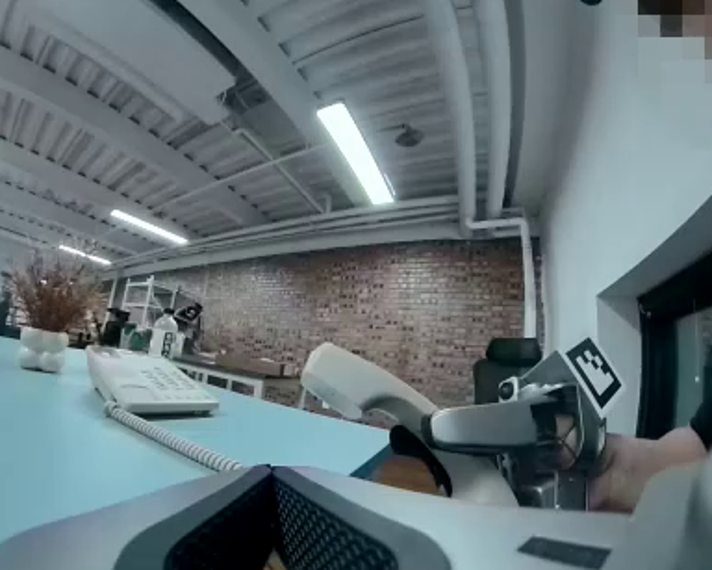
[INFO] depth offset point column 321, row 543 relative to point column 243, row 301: -4.00 m
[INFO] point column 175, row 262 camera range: 4.50 m
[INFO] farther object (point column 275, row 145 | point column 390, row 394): point column 275, row 145
